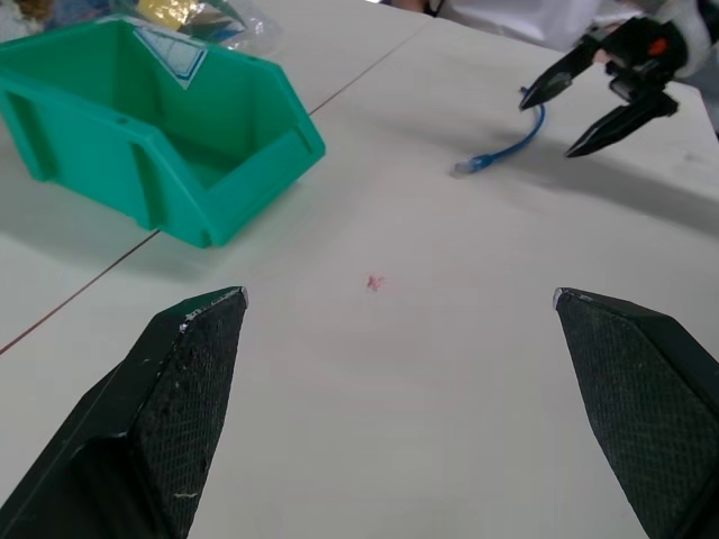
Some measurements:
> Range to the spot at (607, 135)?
About 339 mm.
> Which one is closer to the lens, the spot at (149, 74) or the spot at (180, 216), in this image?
The spot at (180, 216).
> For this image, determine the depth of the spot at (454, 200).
About 326 mm.
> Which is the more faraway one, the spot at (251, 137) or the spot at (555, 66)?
The spot at (555, 66).
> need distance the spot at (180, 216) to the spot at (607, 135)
About 314 mm.
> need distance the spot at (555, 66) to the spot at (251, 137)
About 258 mm.
